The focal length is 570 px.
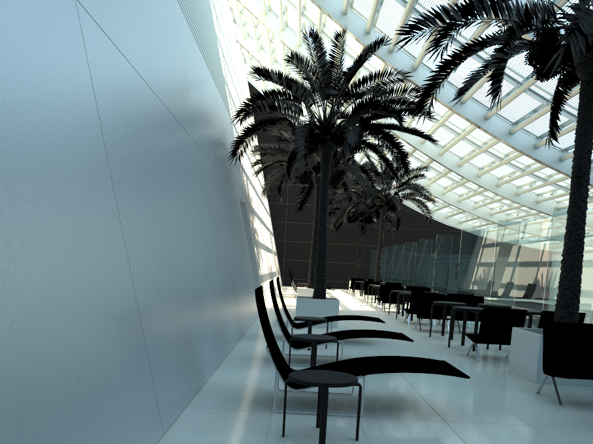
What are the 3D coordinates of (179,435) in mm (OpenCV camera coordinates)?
(-928, 1663, 4258)

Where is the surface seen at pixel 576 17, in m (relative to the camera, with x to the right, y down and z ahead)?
(2.94, -2.09, 6.54)

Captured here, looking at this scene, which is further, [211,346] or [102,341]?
[211,346]

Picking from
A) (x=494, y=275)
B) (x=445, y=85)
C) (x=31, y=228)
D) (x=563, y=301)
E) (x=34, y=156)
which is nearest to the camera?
(x=31, y=228)

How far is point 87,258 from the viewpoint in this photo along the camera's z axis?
11.5ft

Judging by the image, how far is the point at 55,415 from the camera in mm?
2581

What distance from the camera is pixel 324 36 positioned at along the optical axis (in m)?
23.4

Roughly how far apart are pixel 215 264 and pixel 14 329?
6.41m

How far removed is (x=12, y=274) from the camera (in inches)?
99.8

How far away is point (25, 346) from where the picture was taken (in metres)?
2.48

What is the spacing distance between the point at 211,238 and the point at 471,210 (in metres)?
25.4

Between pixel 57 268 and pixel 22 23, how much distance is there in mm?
1359

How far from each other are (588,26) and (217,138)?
7.94 m

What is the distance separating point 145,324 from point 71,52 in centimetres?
195

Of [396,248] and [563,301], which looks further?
[396,248]

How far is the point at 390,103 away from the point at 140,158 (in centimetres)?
899

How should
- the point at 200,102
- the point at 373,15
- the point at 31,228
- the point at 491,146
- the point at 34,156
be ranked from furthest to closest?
the point at 491,146 > the point at 373,15 > the point at 200,102 > the point at 34,156 > the point at 31,228

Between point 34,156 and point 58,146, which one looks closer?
point 34,156

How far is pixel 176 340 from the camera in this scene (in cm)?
529

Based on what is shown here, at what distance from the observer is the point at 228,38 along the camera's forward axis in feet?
80.4

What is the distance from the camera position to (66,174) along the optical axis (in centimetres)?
348

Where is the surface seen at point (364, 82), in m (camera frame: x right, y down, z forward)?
(1.54, -3.11, 13.96)

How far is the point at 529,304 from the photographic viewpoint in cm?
1201
